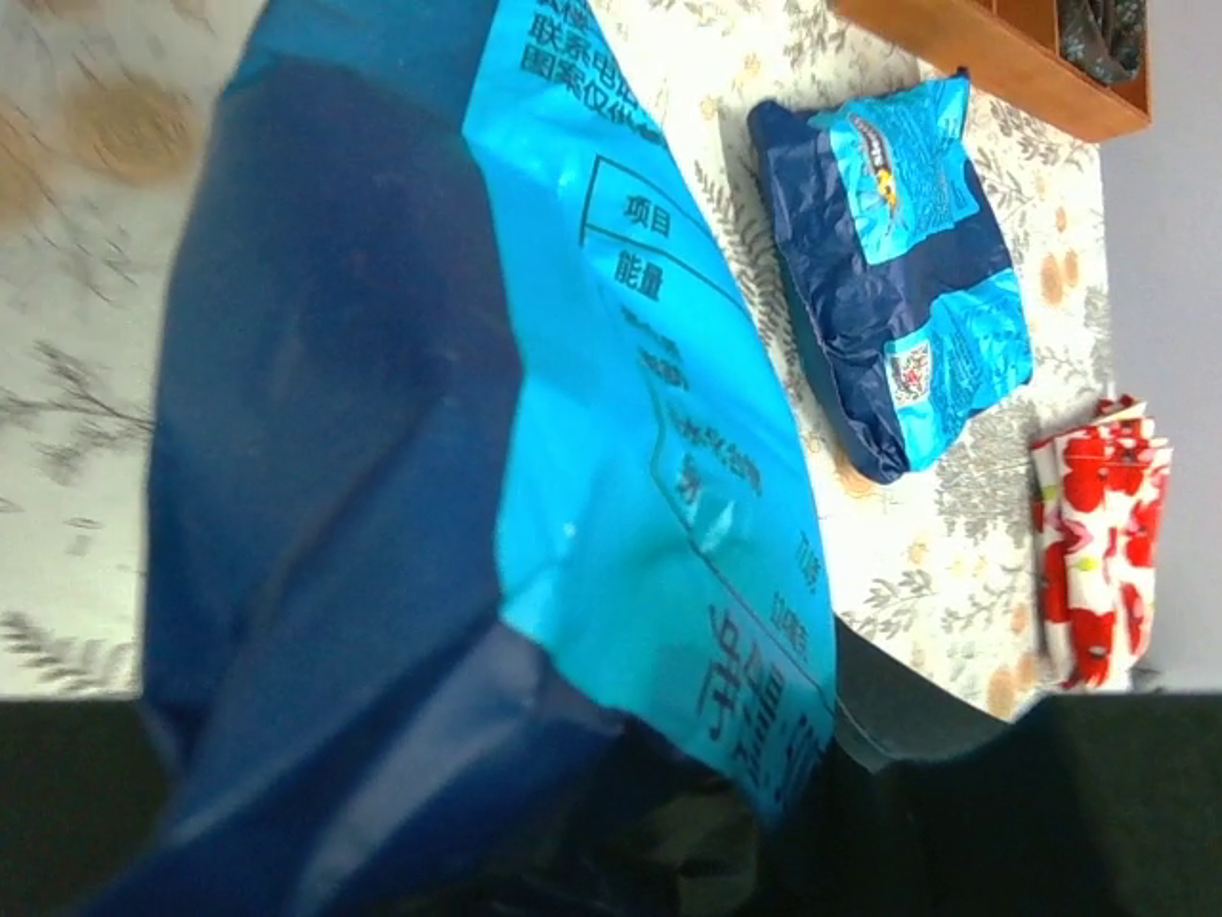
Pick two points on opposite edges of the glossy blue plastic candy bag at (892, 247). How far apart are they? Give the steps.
True span ≈ 17.5 cm
Edge pixels: (859, 100), (939, 457)
Apparent span = sqrt((939 - 859)^2 + (457 - 100)^2) = 366 px
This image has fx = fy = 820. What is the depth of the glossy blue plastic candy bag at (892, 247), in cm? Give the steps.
Depth = focal length * true span / apparent span = 820 * 17.5 / 366 = 39.2 cm
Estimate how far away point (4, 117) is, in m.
0.197
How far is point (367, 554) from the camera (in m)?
0.049
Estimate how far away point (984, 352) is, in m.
0.467
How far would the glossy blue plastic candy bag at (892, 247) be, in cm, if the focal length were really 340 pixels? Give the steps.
Depth = focal length * true span / apparent span = 340 * 17.5 / 366 = 16.3 cm
